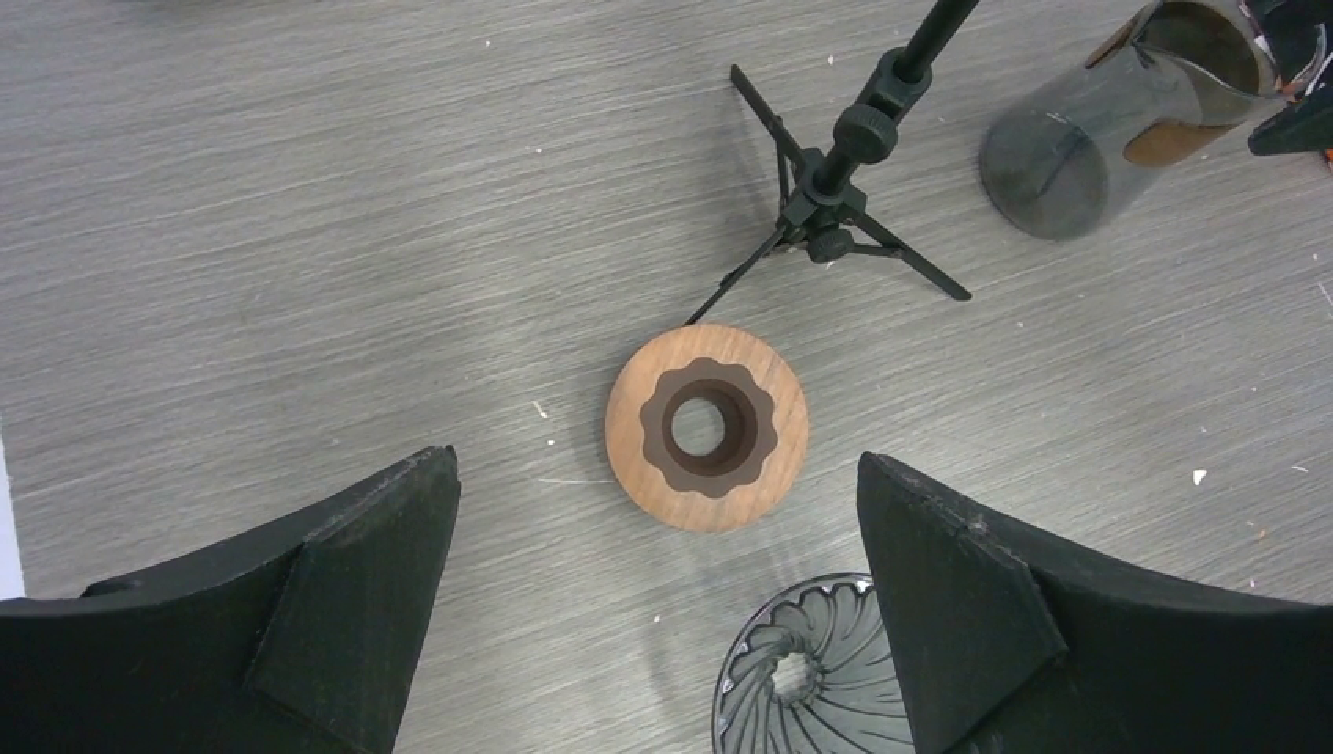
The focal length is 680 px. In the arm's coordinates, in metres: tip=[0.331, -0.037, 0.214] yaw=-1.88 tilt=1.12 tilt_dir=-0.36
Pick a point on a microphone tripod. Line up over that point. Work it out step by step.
Microphone tripod: at (821, 204)
Where the gripper would land: (620, 513)
Gap right in the picture ≈ 0.087 m
Gap up in the picture ≈ 0.134 m
Picture right, in the arm's axes = (cos(yaw), sin(yaw)) = (cos(-1.88), sin(-1.88)) = (-0.304, -0.953)
Picture up, in the arm's axes = (-sin(yaw), cos(yaw)) = (0.953, -0.304)
Move = gap right × picture right + gap up × picture up = 0.087 × (-0.304, -0.953) + 0.134 × (0.953, -0.304) = (0.101, -0.124) m
New position = tip + move = (0.331, -0.037) + (0.101, -0.124) = (0.432, -0.161) m
Distance to move = √(0.101² + (-0.124)²) = 0.160 m
Lined up before the move (within 0.02 m)? 0.160 ≥ 0.02, so no
